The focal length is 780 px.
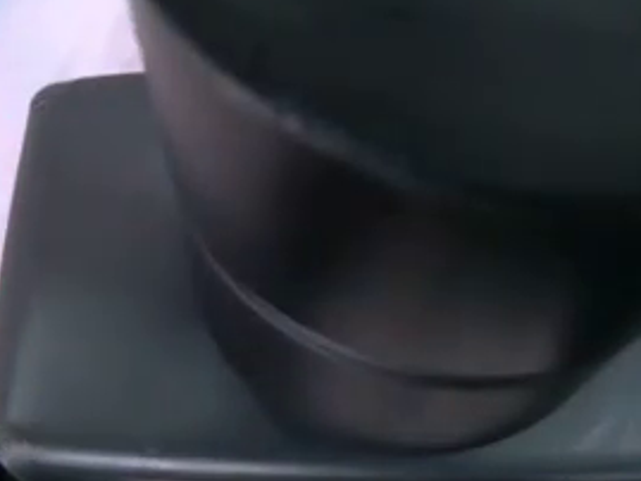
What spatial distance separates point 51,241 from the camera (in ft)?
0.24

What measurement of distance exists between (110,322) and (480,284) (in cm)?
4.1

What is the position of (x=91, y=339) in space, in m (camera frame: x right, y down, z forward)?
(-0.021, 0.009, 0.071)

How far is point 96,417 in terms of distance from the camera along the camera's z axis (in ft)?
0.22

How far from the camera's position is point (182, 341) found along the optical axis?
0.234 feet

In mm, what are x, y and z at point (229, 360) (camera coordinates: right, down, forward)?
(-8, 11, 70)

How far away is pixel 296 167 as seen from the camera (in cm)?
3.8

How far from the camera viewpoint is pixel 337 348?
0.05 m

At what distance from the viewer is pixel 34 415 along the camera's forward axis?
0.07 m

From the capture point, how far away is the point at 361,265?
0.04 metres

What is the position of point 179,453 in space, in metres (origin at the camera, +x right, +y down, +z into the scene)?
(-0.013, 0.019, 0.068)

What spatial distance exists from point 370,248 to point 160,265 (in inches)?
1.47

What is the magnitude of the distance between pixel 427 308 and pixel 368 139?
0.01 metres

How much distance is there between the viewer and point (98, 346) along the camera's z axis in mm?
71

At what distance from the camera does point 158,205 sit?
3.01 inches

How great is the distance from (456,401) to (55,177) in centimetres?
4.6

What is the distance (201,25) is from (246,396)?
4.0cm
